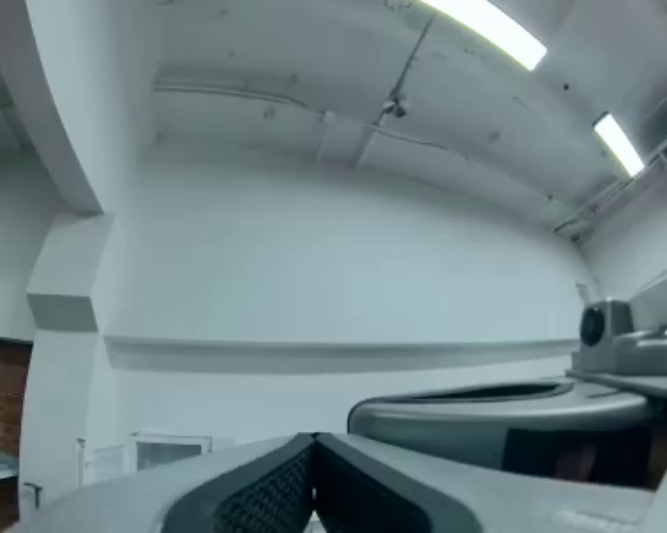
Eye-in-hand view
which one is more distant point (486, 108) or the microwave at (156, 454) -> Point (486, 108)
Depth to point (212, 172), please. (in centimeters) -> 185 centimeters
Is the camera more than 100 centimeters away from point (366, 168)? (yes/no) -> Yes
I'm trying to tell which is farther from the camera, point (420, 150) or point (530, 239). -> Point (530, 239)
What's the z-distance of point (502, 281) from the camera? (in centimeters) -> 229 centimeters
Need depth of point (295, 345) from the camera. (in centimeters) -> 139 centimeters
